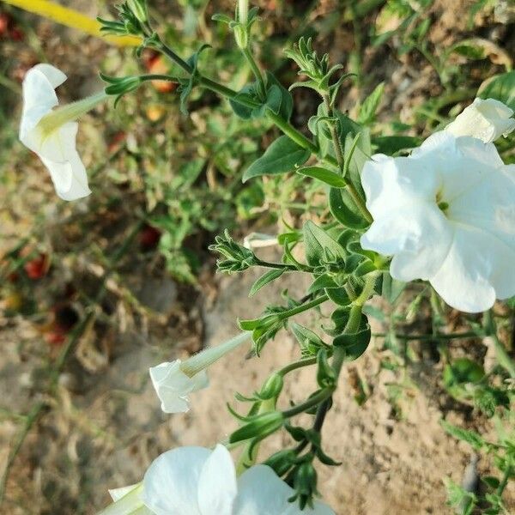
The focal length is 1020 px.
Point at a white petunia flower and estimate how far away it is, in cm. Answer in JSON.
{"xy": [209, 487], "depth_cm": 35.0}
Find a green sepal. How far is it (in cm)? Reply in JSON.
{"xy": [258, 427], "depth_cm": 36.5}
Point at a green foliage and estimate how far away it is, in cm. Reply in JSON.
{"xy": [278, 159], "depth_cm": 45.9}
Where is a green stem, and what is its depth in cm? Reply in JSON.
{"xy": [271, 118], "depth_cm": 43.9}
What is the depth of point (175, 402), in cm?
41.3
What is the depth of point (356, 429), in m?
0.602
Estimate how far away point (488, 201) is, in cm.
36.4
